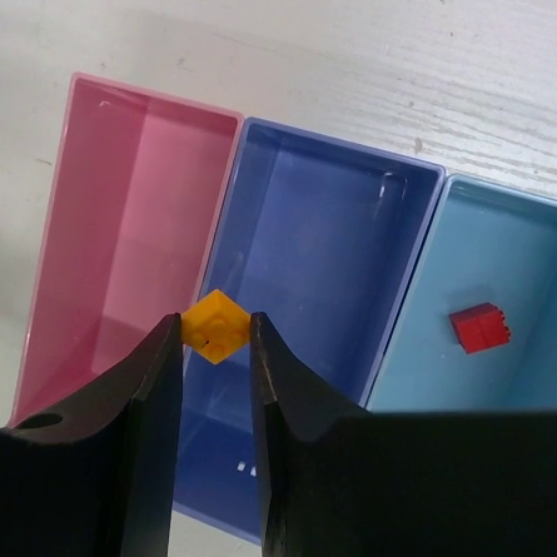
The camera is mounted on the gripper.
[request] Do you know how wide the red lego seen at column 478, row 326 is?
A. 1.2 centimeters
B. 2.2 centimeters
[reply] B
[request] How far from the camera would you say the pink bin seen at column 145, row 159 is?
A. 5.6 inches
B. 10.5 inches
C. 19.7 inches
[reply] B
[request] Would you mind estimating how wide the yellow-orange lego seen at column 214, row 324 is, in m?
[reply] 0.018 meters
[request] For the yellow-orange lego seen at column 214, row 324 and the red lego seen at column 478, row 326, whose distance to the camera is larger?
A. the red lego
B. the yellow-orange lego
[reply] A
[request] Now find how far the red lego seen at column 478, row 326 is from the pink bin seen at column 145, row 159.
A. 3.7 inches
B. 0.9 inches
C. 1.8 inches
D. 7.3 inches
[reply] D
